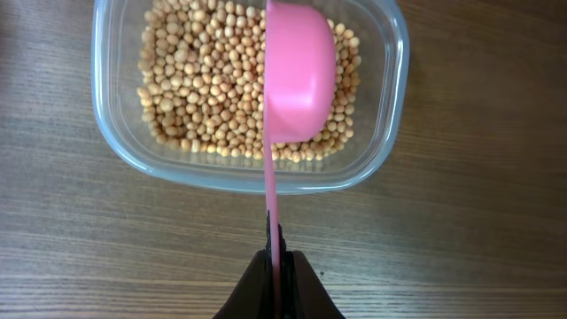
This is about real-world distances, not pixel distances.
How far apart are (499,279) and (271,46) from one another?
0.328 m

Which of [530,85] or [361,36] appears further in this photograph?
[530,85]

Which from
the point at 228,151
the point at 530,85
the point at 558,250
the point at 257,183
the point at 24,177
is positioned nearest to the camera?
the point at 257,183

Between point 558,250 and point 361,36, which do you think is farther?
point 558,250

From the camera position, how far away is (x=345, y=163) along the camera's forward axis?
6.90 inches

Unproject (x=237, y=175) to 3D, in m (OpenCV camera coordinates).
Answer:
(-0.023, 0.009, 0.155)

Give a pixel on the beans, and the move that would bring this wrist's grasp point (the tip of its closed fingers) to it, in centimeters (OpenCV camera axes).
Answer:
(196, 97), offset (-5.3, -7.4, 8.7)

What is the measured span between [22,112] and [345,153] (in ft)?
0.729

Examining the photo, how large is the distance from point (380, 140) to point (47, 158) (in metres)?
0.228

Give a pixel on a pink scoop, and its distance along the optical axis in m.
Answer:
(299, 80), 0.113 m

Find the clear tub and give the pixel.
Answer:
(389, 115)

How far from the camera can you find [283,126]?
121 millimetres

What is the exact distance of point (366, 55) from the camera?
0.180 m

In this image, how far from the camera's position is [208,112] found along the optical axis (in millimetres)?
188

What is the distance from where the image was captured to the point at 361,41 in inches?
7.00

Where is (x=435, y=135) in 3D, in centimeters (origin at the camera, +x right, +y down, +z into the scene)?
(13.5, -2.1, 24.9)

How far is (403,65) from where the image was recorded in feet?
0.514

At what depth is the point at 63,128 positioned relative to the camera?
0.202 meters

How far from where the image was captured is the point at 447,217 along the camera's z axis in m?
0.265

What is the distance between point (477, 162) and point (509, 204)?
0.194 ft
